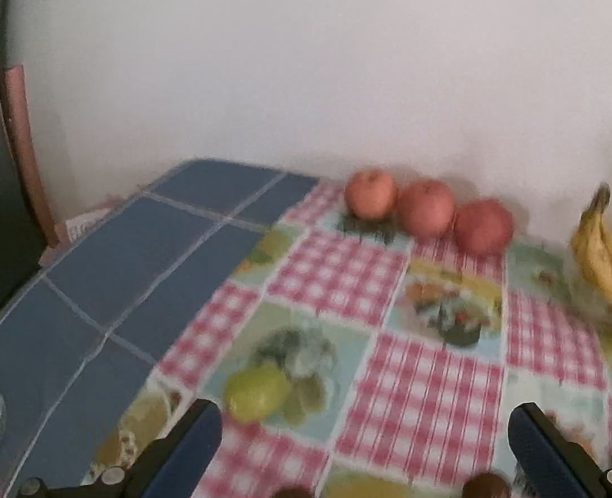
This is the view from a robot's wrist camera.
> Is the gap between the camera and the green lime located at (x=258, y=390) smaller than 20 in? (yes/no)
Yes
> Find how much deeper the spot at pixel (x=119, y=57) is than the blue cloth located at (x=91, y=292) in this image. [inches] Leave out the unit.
10.3
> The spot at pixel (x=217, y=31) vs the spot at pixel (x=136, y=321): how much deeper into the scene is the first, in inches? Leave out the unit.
7.5
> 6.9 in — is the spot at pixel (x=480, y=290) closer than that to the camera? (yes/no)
No
